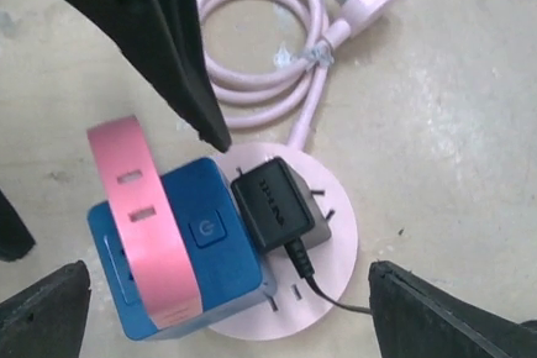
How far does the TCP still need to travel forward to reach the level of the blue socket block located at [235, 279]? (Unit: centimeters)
Roughly 2.3 cm ahead of the tips.
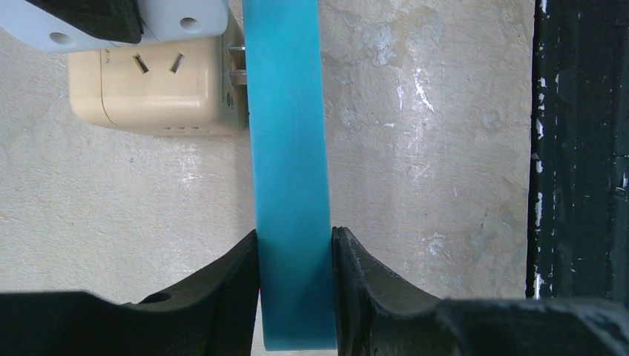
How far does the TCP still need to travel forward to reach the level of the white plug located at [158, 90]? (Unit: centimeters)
Roughly 2.4 cm ahead of the tips.
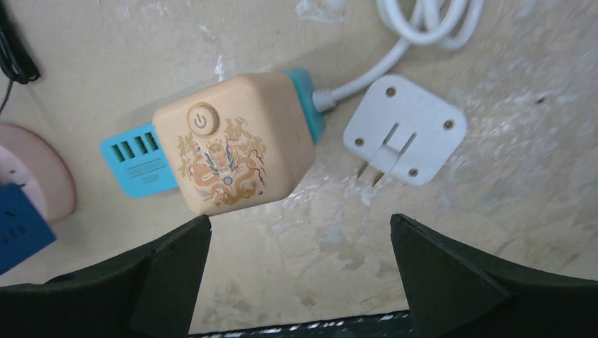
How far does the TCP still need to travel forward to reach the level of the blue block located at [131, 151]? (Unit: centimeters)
Roughly 8.1 cm ahead of the tips.
